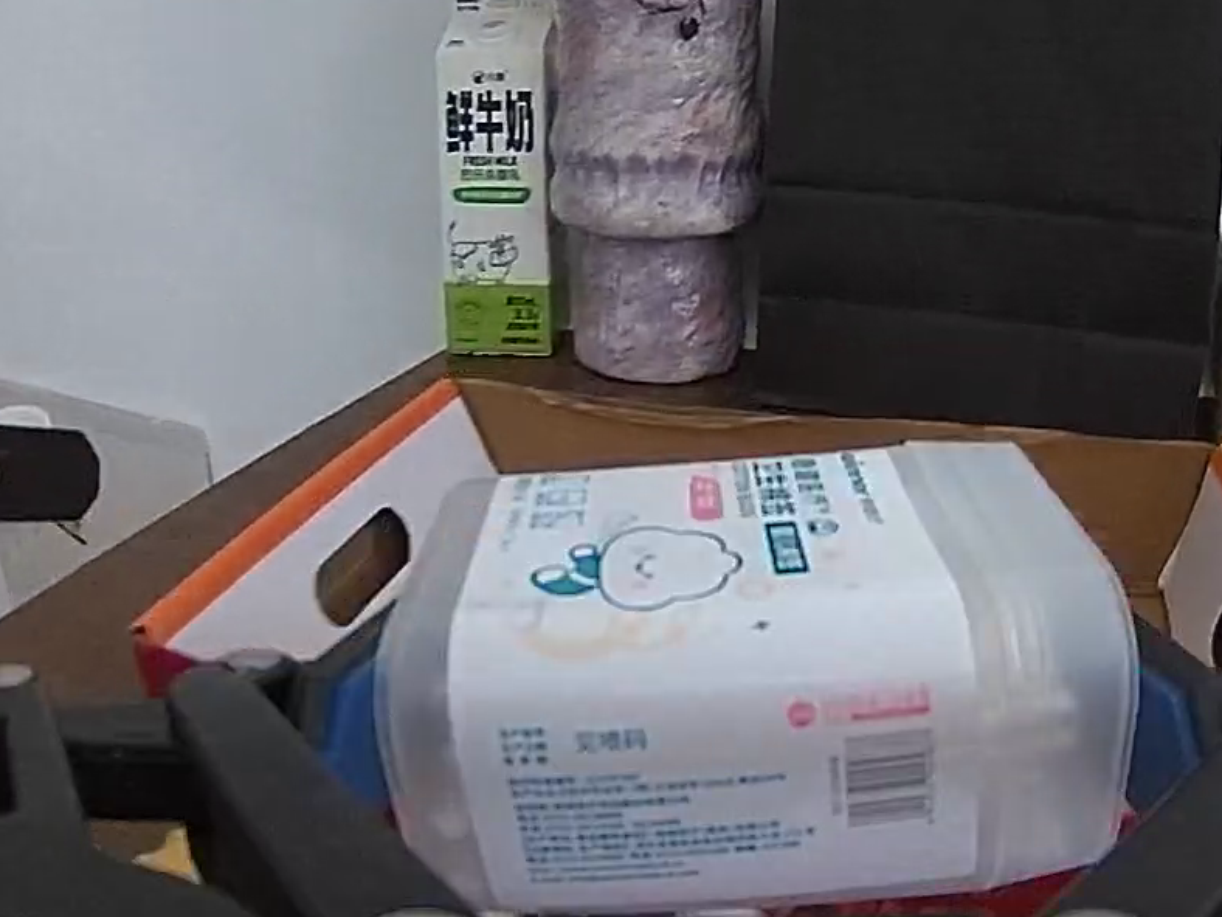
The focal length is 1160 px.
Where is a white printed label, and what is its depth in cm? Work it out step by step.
Location: (714, 675)
Endpoints: (450, 702), (974, 664)
Apparent span = sqrt((974 - 450)^2 + (702 - 664)^2) = 525 px
Physical span: about 5.0 cm
Depth = focal length * physical span / apparent span = 1160 * 5.0 / 525 = 11.0 cm
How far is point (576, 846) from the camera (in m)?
0.103
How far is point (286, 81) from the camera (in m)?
0.863
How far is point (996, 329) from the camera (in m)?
0.630
